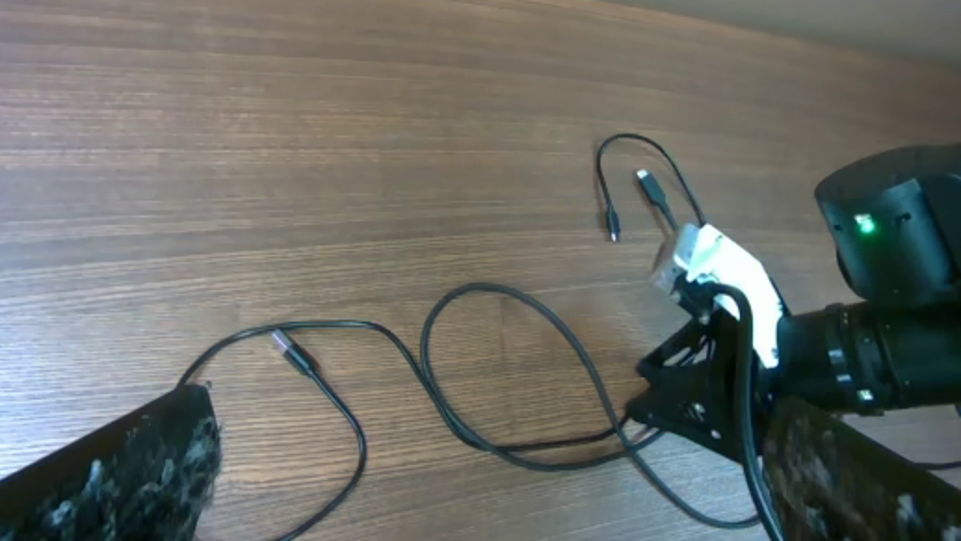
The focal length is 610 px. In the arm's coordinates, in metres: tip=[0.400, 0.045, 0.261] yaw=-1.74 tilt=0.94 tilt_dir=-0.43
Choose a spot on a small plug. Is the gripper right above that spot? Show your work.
Small plug: at (298, 356)
Where the gripper would land: (327, 470)
Offset right in the image ≈ -0.025 m
Offset up in the image ≈ 0.061 m
Image right, in the arm's axes = (cos(yaw), sin(yaw)) = (cos(-1.74), sin(-1.74)) = (-0.168, -0.986)
Image up, in the arm's axes = (-sin(yaw), cos(yaw)) = (0.986, -0.168)
Move = offset right * image right + offset up * image up = -0.025 * (-0.168, -0.986) + 0.061 * (0.986, -0.168) = (0.064, 0.014) m
Target = tip + move = (0.400, 0.045) + (0.064, 0.014) = (0.464, 0.059) m
Length of the move = sqrt(0.064^2 + 0.014^2) = 0.066 m
Lined up (within 0.02 m)? 0.066 >= 0.02, so no
